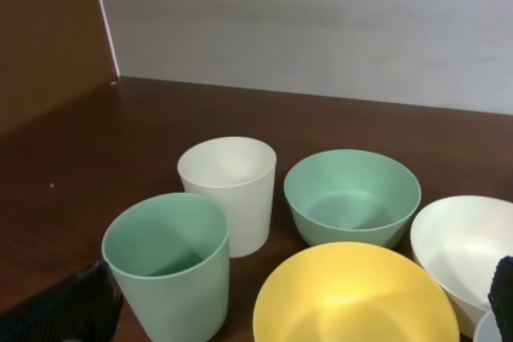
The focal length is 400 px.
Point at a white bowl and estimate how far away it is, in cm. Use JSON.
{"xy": [471, 231], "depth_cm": 34.2}
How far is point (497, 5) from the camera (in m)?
0.52
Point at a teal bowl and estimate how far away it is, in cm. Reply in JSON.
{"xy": [352, 189], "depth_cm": 40.9}
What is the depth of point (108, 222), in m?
0.38
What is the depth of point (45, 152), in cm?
49.6
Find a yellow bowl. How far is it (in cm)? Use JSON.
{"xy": [349, 305], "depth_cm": 28.7}
